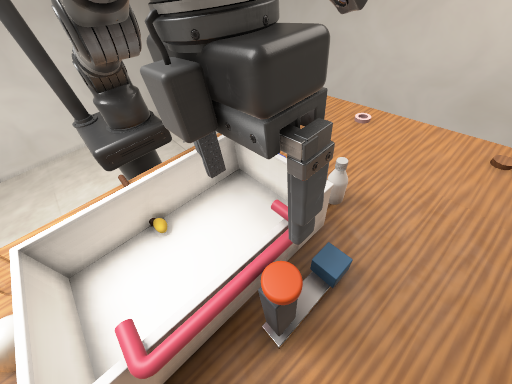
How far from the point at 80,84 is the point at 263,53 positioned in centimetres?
280.7

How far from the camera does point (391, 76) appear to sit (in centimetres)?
150.1

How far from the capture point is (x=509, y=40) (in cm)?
105.5

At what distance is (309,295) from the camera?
0.377 metres

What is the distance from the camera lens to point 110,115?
0.725 meters

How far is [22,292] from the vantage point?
312 mm

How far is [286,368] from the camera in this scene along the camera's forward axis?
1.064 ft

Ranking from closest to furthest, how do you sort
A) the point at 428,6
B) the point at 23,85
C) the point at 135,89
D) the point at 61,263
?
the point at 61,263 → the point at 135,89 → the point at 428,6 → the point at 23,85

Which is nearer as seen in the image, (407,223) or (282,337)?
(282,337)

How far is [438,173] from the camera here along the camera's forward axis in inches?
22.11

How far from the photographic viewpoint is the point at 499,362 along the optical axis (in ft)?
1.003

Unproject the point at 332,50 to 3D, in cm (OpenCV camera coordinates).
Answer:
(59.8, -110.6, 170.0)

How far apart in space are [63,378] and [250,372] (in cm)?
24.7

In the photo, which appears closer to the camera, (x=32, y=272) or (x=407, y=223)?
(x=32, y=272)

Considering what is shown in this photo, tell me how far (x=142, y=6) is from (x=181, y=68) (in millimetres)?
2875

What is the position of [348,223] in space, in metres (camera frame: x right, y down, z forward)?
(0.207, 0.070, 0.486)

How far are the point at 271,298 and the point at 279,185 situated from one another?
1.095 ft

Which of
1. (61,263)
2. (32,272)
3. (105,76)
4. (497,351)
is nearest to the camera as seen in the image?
(497,351)

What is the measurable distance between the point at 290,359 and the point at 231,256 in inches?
7.83

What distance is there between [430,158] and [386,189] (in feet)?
0.625

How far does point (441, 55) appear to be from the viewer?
125.9 cm

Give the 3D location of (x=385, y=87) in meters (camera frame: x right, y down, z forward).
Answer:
(0.932, -0.752, 1.565)

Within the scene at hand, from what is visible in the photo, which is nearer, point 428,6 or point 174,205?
point 174,205
